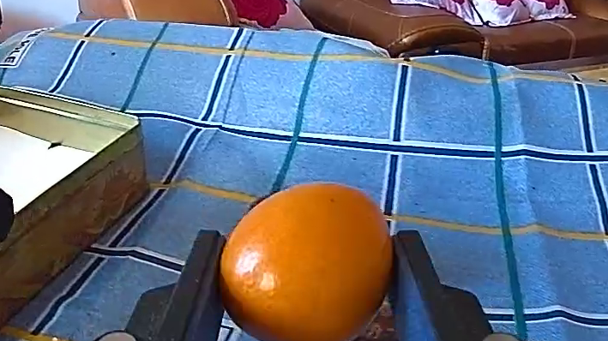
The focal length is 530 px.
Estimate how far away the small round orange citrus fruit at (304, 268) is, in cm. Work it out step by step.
Physical span: about 3.5 cm
Edge pixels: (219, 268), (392, 268)
Span in the image = 392 - 219 = 173 px
Depth = focal length * physical span / span in the image = 530 * 3.5 / 173 = 10.7 cm
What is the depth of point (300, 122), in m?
0.416
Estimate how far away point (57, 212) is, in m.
0.260
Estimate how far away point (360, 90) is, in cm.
42.0
